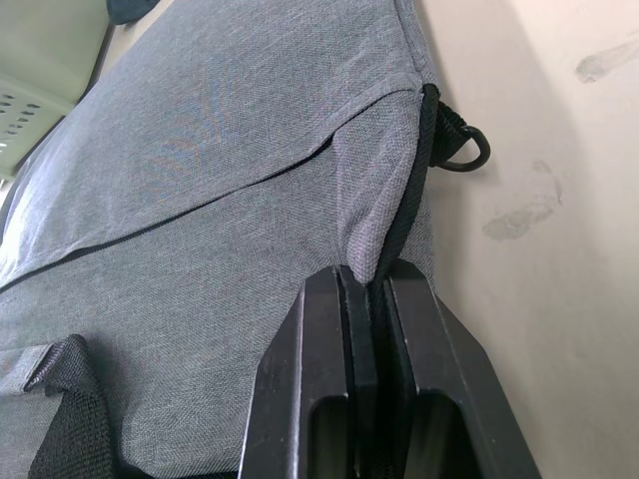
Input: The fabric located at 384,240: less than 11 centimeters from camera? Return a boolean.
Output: True
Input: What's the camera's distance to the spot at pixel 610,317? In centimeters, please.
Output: 9.2 centimeters.
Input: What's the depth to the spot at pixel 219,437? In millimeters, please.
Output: 95 millimeters.
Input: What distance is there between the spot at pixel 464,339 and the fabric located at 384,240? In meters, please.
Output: 0.027 meters.
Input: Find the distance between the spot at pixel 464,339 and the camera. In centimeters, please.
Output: 6.5 centimeters.
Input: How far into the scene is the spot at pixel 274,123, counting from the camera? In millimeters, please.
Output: 135 millimeters.
